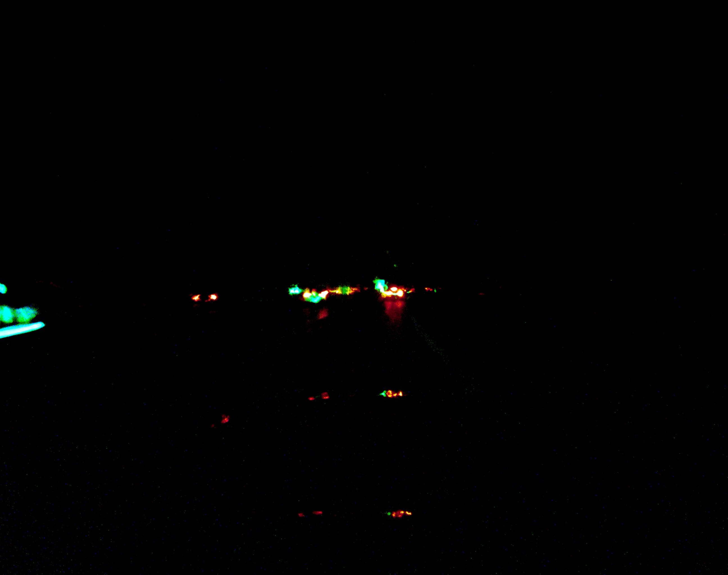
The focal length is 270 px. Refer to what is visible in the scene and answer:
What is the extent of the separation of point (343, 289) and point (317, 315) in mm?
40037

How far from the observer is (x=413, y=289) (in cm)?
5490

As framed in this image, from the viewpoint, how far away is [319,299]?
70.6 ft

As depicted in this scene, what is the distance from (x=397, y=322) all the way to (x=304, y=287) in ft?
38.9

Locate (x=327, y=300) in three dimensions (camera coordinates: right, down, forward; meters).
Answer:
(-3.34, 1.19, 21.75)

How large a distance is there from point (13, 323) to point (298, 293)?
13.8 metres

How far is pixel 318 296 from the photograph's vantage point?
2159 centimetres

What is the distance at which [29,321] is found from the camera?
12.0 metres

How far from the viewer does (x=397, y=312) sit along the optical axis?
54.3 ft

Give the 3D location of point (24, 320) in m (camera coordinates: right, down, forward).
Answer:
(-15.13, 1.49, 11.97)

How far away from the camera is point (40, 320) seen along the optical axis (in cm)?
1259

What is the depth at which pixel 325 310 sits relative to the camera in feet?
60.8

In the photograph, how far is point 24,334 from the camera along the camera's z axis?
946cm

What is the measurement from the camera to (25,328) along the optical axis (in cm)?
1141

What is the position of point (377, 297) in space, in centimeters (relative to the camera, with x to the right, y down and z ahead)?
(203, 278, 6888)
